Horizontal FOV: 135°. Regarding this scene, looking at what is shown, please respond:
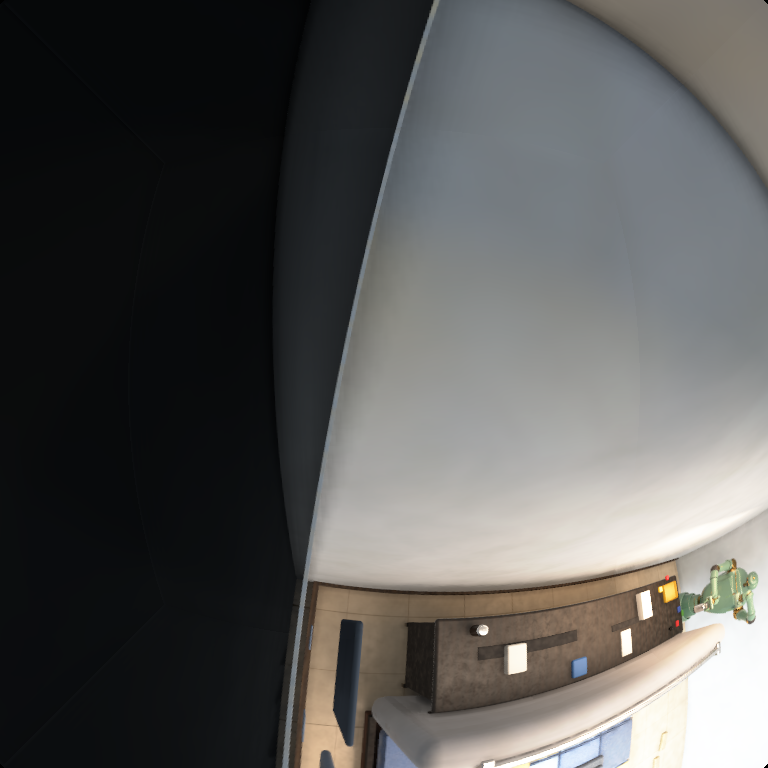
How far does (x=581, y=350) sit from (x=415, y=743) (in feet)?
5.011

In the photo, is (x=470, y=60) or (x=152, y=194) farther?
(x=470, y=60)

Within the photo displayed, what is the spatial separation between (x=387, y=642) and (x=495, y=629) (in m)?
0.861

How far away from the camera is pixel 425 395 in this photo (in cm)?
37.8

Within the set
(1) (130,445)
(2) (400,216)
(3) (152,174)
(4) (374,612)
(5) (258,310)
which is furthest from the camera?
(4) (374,612)

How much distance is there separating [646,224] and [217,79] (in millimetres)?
317

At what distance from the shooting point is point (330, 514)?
2.378 feet

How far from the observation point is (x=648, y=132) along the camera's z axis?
0.442 ft

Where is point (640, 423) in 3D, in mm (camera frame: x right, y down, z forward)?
(405, 62, 400)

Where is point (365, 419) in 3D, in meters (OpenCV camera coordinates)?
(-0.024, 0.046, 0.421)

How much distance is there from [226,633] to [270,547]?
0.991 feet

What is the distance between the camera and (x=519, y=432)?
42.6 centimetres

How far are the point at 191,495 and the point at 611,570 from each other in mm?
3056

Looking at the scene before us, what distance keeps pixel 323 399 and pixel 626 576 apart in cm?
388.8

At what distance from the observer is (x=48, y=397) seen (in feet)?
0.178

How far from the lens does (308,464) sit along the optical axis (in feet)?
1.743

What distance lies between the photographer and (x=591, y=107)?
0.447 feet

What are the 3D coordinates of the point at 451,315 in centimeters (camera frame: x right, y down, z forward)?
(6.2, -6.3, 29.1)

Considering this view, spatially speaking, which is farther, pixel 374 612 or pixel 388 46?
pixel 374 612

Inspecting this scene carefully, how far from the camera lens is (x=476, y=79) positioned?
14.0 centimetres

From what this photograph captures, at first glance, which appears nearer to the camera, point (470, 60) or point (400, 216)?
point (470, 60)

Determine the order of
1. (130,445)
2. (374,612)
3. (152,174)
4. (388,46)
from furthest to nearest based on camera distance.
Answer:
(374,612) → (388,46) → (130,445) → (152,174)

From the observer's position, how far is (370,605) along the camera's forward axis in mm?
1953
